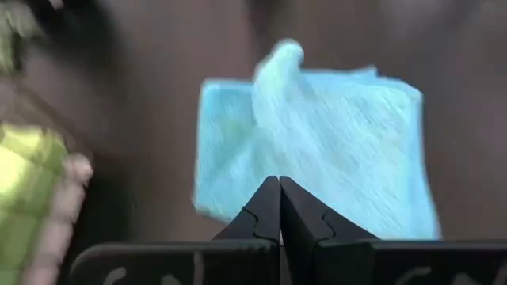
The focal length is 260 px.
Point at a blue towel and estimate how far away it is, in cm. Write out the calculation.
Location: (319, 127)
Edge pixels: (199, 124), (422, 148)
Apparent size = √((422 - 199)² + (148 - 124)²) = 224 px
Real size ≈ 18.5 cm
Distance from the camera = focal length × real size / apparent size = 260 × 18.5 / 224 = 21.5 cm
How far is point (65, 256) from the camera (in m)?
0.194
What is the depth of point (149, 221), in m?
0.200
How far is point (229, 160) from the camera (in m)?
0.211
